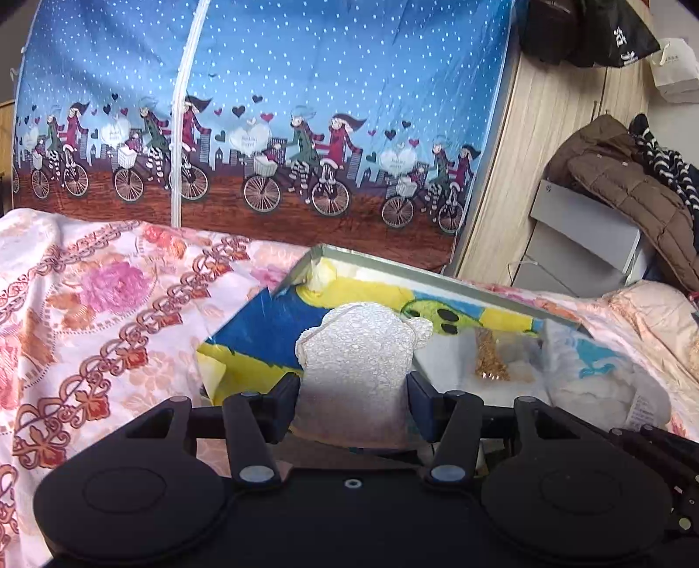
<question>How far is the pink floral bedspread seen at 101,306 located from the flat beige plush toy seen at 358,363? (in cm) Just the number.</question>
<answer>25.3</answer>
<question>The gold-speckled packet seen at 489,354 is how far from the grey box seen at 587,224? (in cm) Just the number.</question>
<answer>76.2</answer>
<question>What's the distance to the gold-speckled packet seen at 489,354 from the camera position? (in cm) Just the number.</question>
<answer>19.8</answer>
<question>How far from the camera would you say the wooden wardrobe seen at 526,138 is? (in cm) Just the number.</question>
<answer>83.2</answer>
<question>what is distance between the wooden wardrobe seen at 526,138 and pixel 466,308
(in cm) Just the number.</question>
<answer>80.2</answer>
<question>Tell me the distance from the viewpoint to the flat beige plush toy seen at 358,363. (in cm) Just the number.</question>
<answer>15.0</answer>
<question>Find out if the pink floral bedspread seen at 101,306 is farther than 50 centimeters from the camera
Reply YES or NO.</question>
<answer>NO</answer>
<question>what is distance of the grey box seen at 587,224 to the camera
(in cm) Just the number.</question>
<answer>68.8</answer>
